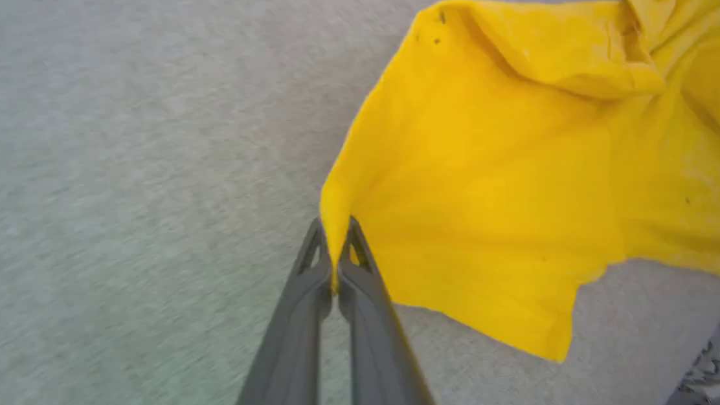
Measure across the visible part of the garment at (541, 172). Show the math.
Real span ≈ 16.7 cm
Edges: (541, 4), (541, 356)
Apparent span = 356 - 4 = 352 px
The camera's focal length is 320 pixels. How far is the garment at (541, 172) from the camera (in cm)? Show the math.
Depth = focal length · real span / apparent span = 320 · 16.7 / 352 = 15.2 cm
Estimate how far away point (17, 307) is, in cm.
10.1
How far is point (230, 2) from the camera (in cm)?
14.3
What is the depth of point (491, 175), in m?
0.145
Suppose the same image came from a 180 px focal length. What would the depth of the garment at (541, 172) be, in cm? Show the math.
Depth = focal length · real span / apparent span = 180 · 16.7 / 352 = 8.5 cm
